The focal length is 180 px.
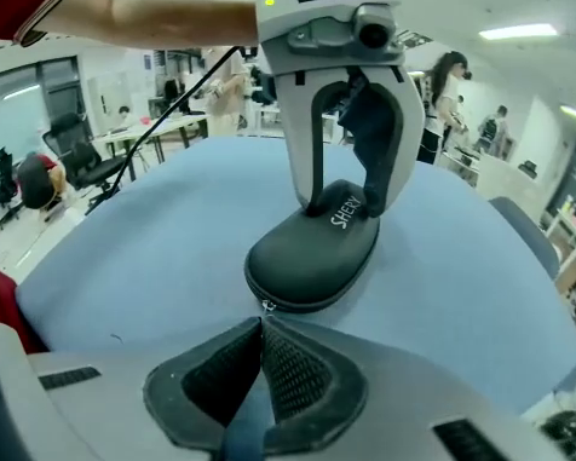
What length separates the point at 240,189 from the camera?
0.283m

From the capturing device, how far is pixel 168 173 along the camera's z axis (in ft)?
1.016

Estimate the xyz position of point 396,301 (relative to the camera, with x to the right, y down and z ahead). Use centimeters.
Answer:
(10.2, 6.6, 15.5)

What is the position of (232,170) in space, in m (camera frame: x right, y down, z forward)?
(-0.106, -0.120, 0.335)

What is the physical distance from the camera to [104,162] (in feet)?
4.324

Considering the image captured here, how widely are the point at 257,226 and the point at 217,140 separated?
39.3 cm

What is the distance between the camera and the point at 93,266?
0.140m

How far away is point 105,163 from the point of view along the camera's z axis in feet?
4.216

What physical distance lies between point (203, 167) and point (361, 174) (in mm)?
340

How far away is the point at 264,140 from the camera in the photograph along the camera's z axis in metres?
0.482

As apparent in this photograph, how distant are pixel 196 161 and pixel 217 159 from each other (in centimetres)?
4.7

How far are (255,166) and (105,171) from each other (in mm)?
1869

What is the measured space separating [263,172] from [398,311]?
29.9 cm

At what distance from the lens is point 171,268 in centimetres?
16.1

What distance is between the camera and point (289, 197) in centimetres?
27.6

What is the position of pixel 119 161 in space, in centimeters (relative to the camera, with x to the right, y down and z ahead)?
(-166.9, -70.1, 129.8)

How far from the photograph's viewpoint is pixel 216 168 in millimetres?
334
